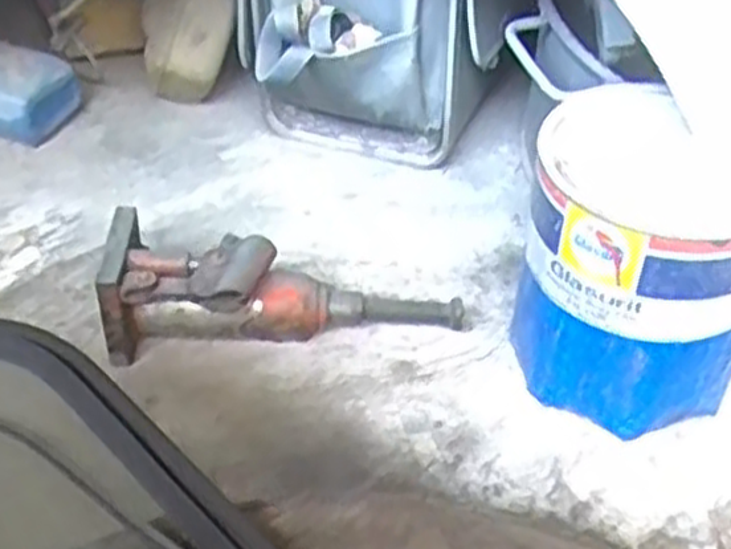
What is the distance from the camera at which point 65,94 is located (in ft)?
3.314

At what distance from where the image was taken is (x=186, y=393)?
73.1 cm

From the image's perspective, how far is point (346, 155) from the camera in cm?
93.5

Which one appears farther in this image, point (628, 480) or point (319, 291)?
point (319, 291)

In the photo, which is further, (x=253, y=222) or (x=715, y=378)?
(x=253, y=222)

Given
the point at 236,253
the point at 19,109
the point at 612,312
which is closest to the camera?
the point at 612,312

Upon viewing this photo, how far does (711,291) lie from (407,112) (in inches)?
15.46

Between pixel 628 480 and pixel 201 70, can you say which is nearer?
pixel 628 480

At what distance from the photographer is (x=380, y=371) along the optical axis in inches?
29.88

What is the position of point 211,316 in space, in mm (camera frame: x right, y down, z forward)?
(-120, 33, 746)

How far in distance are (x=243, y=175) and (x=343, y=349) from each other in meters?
0.275

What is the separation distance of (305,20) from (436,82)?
137 millimetres

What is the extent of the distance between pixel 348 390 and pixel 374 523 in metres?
0.300

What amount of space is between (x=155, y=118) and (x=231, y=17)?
162mm

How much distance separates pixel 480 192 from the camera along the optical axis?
94.5 centimetres

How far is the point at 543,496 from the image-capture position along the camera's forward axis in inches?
26.32

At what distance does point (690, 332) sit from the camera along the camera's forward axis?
624 mm

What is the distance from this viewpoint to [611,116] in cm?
64.3

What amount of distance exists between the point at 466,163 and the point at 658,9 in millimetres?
321

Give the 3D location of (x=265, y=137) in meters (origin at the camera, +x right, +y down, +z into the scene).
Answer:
(-0.103, -0.141, 0.990)

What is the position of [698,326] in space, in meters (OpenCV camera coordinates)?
(0.211, 0.033, 0.622)

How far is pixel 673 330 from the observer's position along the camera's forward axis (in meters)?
0.619

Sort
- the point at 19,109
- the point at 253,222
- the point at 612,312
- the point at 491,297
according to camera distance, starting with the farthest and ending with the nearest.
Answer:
the point at 19,109 > the point at 253,222 > the point at 491,297 > the point at 612,312
